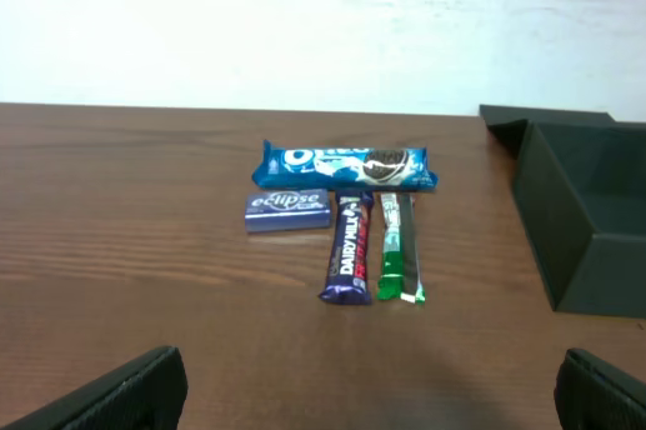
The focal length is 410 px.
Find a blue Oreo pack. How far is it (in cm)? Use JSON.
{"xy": [371, 169], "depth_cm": 40.9}
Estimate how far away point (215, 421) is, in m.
0.243
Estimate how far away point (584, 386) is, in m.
0.084
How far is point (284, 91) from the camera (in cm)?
62.0
